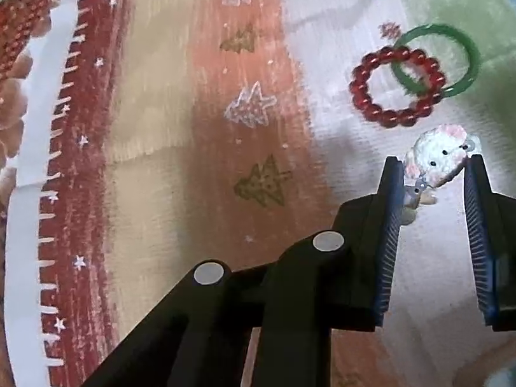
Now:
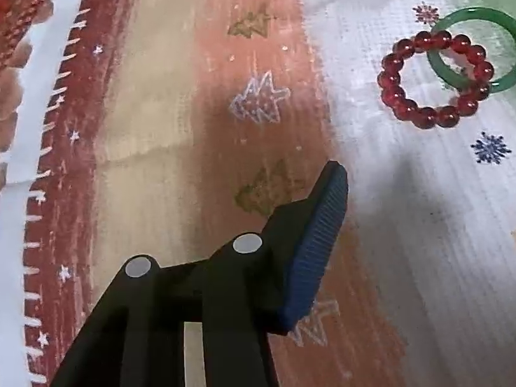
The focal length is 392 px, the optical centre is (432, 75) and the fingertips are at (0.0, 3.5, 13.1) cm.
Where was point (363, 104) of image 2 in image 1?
[337, 108]
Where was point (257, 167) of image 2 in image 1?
[251, 162]
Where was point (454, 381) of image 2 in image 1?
[419, 336]
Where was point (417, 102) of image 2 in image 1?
[382, 106]
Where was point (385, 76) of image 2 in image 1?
[355, 85]
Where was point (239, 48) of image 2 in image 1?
[230, 62]
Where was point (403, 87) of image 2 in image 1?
[370, 94]
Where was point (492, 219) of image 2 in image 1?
[445, 202]
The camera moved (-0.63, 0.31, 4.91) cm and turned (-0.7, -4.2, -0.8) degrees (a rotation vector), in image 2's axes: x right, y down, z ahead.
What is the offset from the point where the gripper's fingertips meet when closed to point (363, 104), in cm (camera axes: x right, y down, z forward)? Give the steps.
Match in image 1: (337, 108)
Lens distortion: small
Corrected for the turn = (337, 108) rotated by (0.7, 4.2, 0.8) degrees = (367, 102)
Parallax in x = 367 - 363 = 4 px, too small to triangulate
Depth ~ 24.4 cm
Right of the camera = (x - centre x) * depth / focal length = (363 - 432) * 24.4 / 392 = -4.3 cm
Down from the camera = (y - centre y) * depth / focal length = (104 - 75) * 24.4 / 392 = 1.8 cm
From the fingertips = (right, down, depth) - fingertips = (-4.3, 1.8, 24.4) - (0.0, 3.5, 13.1) = (-4.3, -1.7, 11.3) cm
Between the fingers? no
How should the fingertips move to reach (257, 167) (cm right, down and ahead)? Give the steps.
Match in image 1: (251, 162)
Lens distortion: too large to triangulate
Depth ~ 21.1 cm
Right of the camera ~ -10.4 cm
Down from the camera ~ 5.4 cm
From the fingertips = (right, down, depth) - fingertips = (-10.4, 5.4, 21.1) - (0.0, 3.5, 13.1) = (-10.4, 1.9, 8.0) cm
Between the fingers? no
